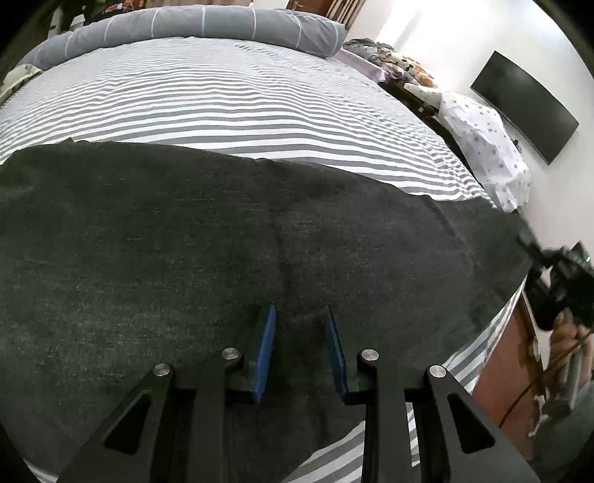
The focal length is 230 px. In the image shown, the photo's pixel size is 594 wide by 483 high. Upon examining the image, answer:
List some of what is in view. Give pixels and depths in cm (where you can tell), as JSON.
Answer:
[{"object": "long grey bolster", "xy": [208, 22]}, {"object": "wall TV", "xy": [524, 108]}, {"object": "white dotted cloth", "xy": [482, 148], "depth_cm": 102.9}, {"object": "striped bed", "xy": [241, 93], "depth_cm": 25.0}]

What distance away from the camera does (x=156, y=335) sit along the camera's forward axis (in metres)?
0.087

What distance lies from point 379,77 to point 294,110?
1992 millimetres

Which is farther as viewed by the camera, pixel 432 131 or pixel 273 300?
pixel 432 131

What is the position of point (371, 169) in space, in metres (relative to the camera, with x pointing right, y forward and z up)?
(0.086, 0.246, 0.094)

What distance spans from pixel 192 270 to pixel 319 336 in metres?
0.077

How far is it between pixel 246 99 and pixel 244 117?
0.054 meters

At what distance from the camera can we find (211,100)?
8.53 inches

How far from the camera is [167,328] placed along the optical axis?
0.091m

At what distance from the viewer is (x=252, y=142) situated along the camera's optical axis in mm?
197

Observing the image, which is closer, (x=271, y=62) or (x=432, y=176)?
(x=432, y=176)

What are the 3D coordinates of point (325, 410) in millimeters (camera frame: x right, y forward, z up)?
(15, 99, -84)

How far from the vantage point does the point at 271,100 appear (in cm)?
25.8

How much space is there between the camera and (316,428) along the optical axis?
3.63 inches

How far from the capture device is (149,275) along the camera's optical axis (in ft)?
0.321

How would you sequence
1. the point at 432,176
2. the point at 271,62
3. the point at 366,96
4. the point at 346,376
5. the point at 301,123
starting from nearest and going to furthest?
1. the point at 346,376
2. the point at 301,123
3. the point at 432,176
4. the point at 271,62
5. the point at 366,96

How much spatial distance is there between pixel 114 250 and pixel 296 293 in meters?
0.105

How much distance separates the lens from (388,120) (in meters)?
0.421
